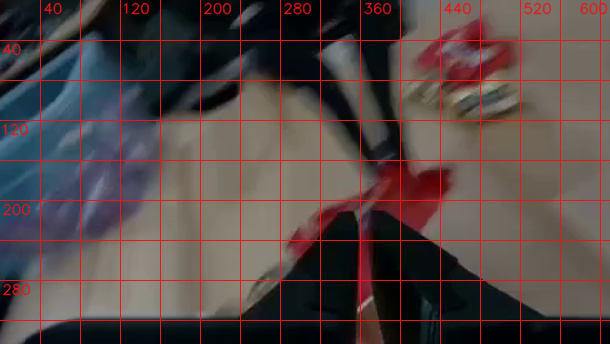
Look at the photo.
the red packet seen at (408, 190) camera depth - 17 cm
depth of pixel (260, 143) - 44 cm
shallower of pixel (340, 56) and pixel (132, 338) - pixel (132, 338)
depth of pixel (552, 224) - 23 cm
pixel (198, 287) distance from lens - 35 cm
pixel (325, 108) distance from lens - 17 cm
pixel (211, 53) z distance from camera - 18 cm
